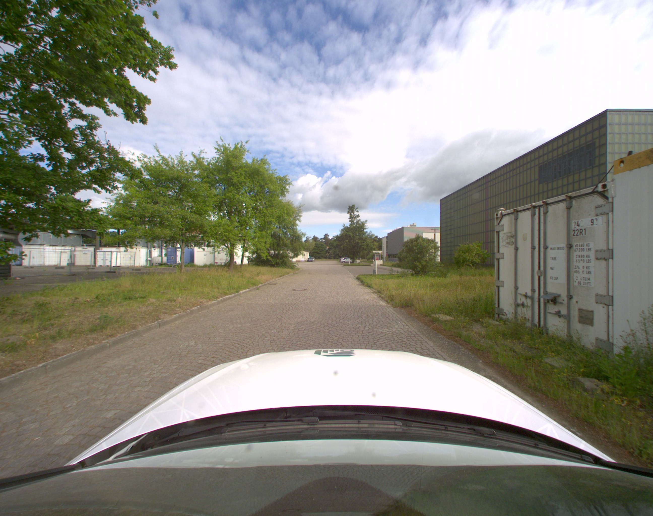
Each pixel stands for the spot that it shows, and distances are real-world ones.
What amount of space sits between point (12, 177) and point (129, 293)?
16.8 ft

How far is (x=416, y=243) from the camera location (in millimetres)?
18159

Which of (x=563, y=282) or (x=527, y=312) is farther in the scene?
(x=527, y=312)

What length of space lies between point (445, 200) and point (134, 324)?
38.8m

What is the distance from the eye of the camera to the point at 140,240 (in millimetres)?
12986

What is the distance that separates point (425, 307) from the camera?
667 cm

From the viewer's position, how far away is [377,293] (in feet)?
35.3

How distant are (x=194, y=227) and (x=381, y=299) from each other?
43.9 feet

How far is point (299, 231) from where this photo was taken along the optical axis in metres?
27.3

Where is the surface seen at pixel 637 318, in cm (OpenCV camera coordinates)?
(373, 75, 298)

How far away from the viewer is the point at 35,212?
5.46 meters

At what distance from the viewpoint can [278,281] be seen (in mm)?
17145

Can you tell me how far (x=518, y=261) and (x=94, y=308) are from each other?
9.95 metres

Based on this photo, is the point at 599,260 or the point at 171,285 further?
the point at 171,285

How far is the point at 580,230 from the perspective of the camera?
382 cm

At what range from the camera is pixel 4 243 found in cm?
413

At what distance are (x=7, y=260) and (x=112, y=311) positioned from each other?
2.14m

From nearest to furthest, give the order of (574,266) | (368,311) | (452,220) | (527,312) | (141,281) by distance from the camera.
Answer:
(574,266), (527,312), (368,311), (141,281), (452,220)

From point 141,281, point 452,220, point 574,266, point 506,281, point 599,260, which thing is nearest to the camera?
point 599,260

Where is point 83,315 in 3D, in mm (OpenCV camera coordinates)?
(-5664, 1324, 5586)

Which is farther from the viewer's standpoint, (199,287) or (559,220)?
(199,287)

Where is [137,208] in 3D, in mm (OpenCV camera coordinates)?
(-10246, -2488, 12940)

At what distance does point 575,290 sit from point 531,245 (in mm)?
1129
